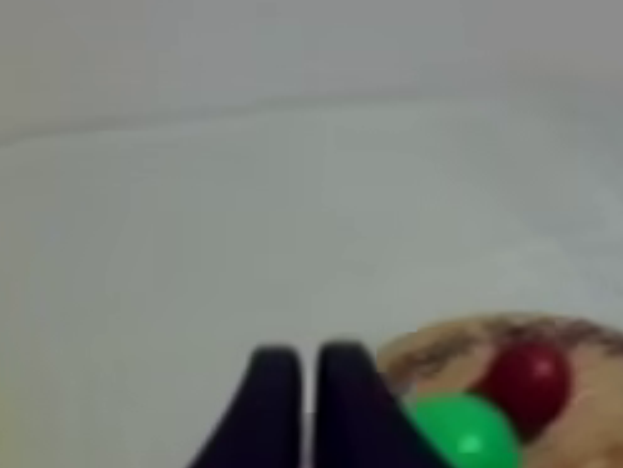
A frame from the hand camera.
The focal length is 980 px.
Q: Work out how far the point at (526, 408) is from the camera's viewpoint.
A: 20.7 inches
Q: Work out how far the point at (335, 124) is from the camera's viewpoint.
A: 31.3 inches
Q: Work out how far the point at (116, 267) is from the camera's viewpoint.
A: 24.4 inches
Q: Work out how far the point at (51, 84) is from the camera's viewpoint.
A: 27.4 inches
